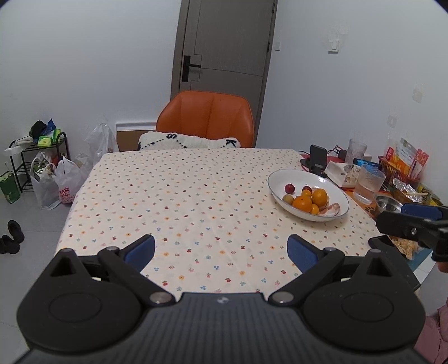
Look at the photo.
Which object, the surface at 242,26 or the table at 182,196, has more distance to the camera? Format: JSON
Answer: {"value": "surface at 242,26"}
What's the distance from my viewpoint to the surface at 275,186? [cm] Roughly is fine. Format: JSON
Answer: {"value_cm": 48}
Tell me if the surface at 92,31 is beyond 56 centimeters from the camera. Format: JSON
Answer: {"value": true}
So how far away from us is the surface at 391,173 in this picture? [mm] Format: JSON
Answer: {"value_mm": 665}
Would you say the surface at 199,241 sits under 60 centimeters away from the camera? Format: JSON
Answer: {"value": true}
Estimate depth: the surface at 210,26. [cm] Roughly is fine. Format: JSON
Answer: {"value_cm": 138}
